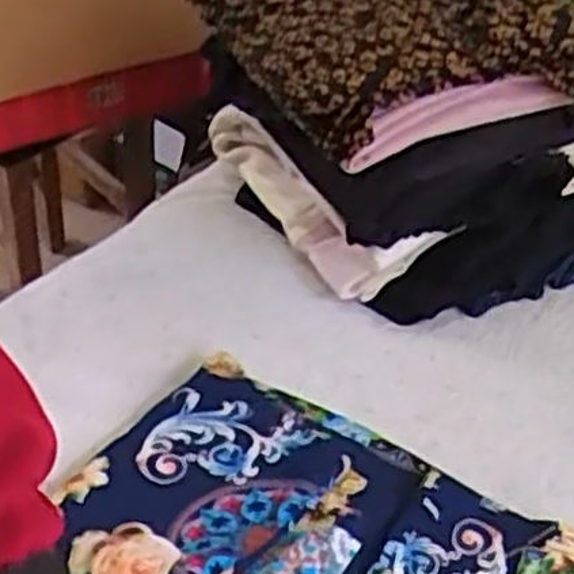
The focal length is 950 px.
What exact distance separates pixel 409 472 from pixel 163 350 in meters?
0.20

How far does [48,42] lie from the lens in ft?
3.14

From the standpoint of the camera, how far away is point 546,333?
74.3 centimetres

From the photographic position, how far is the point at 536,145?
71.0 centimetres

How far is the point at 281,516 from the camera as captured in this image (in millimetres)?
585

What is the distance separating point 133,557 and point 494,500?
9.15 inches

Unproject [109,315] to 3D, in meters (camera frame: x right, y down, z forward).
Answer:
(-0.132, 0.021, 0.706)

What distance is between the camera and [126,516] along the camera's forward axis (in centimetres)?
57.2

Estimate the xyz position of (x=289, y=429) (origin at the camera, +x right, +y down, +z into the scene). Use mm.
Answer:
(2, 95, 631)

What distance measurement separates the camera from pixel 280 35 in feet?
2.18

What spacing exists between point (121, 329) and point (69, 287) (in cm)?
5.9

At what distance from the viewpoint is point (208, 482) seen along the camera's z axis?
0.61m

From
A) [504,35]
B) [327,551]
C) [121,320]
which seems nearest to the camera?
[327,551]

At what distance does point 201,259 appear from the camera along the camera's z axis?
77.4 centimetres

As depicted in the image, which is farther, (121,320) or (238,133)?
(238,133)

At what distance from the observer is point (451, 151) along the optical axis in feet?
2.25

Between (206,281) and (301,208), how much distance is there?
9.5cm

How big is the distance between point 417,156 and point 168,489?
0.28 metres

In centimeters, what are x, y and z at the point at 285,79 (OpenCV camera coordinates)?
(-0.1, -13.8, 64.2)

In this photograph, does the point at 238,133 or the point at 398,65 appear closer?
the point at 398,65

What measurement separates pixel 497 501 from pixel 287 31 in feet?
1.14

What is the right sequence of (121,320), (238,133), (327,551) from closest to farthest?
(327,551), (121,320), (238,133)
